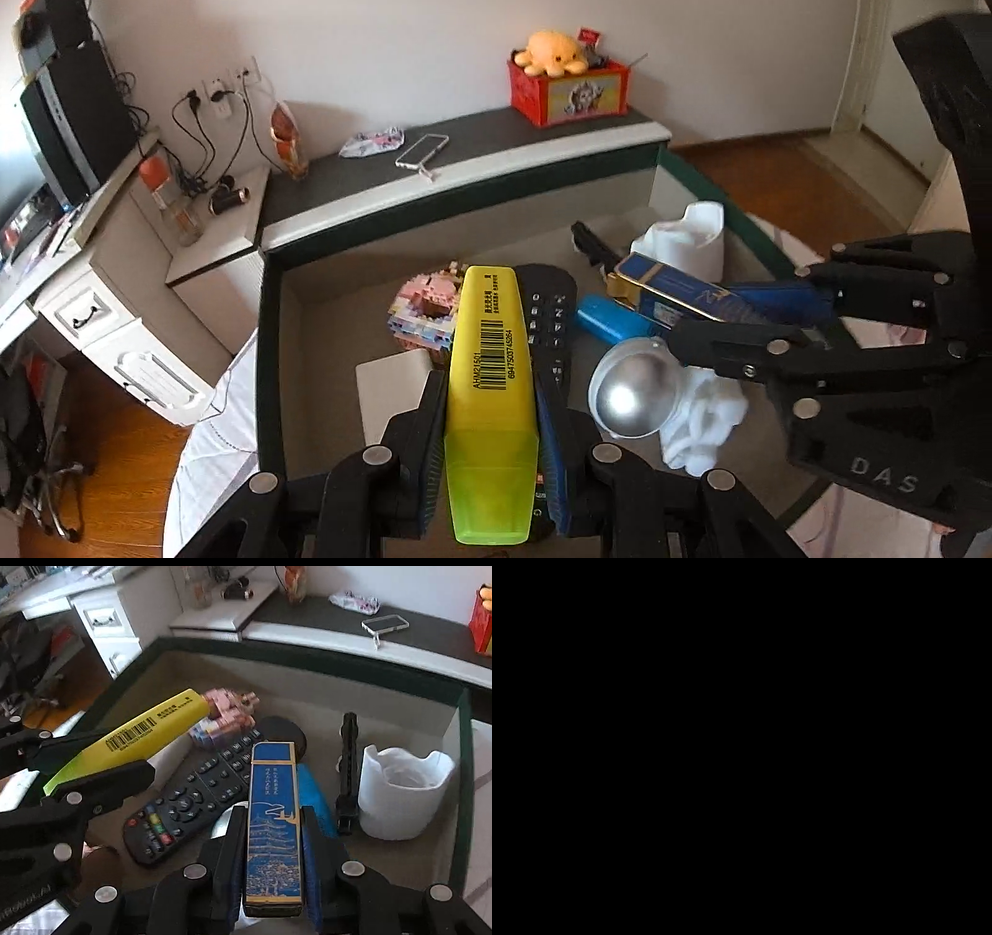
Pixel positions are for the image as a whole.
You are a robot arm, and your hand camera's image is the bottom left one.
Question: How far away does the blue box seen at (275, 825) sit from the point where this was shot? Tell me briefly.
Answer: The camera is 0.101 m from the blue box seen at (275, 825).

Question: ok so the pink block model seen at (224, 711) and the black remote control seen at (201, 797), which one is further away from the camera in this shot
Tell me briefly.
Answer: The pink block model is further.

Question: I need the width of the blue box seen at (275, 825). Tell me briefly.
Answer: Around 0.019 m, I'd say.

